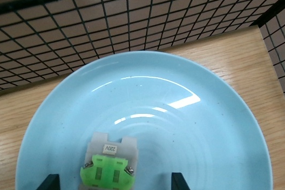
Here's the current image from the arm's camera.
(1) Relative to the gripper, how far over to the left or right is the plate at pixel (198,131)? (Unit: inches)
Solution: 2.6 in to the right
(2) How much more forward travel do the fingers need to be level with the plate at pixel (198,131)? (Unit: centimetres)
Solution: 1.1 cm
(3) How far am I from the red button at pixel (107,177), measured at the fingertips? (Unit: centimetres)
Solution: 2.6 cm
